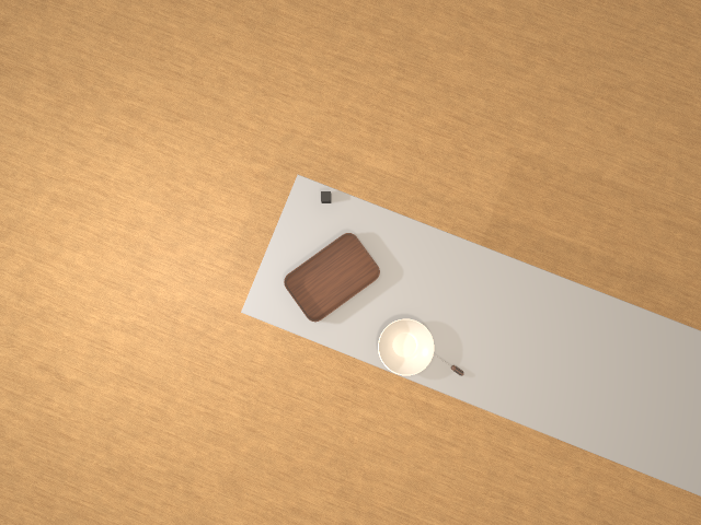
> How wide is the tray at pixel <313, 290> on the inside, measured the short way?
Approx. 7 inches.
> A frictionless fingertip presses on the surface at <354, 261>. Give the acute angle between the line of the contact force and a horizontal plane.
Approx. 90°.
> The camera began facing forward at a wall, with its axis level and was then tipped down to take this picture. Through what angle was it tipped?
Approx. 86°.
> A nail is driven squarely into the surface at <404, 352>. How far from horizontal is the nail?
Approx. 89°.
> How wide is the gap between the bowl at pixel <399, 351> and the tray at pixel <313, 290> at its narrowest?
Approx. 6 inches.
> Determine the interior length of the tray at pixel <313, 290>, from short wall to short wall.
Approx. 11 inches.
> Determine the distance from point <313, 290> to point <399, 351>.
Approx. 14 inches.
